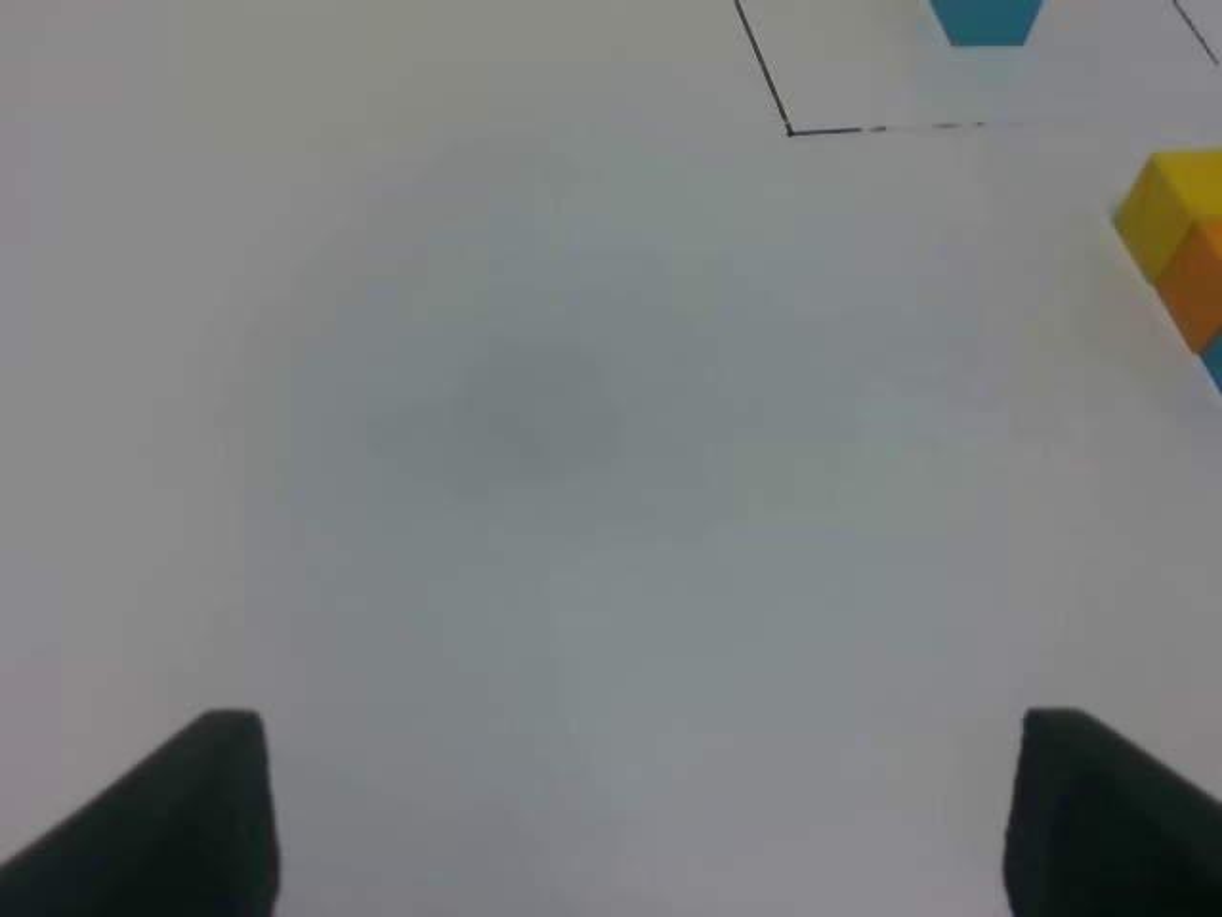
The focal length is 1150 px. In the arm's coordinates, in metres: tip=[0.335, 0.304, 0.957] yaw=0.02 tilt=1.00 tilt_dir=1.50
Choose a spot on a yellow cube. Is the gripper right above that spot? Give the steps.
Yellow cube: pixel (1165, 209)
Going straight down, the gripper lands: below the picture
Error right in the picture: about 0.247 m
Error up in the picture: about 0.302 m
Picture right, in the arm's axes = (cos(yaw), sin(yaw)) = (cos(0.02), sin(0.02)) = (1.000, 0.020)
Picture up, in the arm's axes = (-sin(yaw), cos(yaw)) = (-0.020, 1.000)
Move = error right * picture right + error up * picture up = 0.247 * (1.000, 0.020) + 0.302 * (-0.020, 1.000) = (0.241, 0.307) m
New position = tip + move = (0.335, 0.304) + (0.241, 0.307) = (0.576, 0.611) m
Length of the move = sqrt(0.241^2 + 0.307^2) = 0.390 m
Lined up (within 0.02 m)? 0.390 >= 0.02, so no
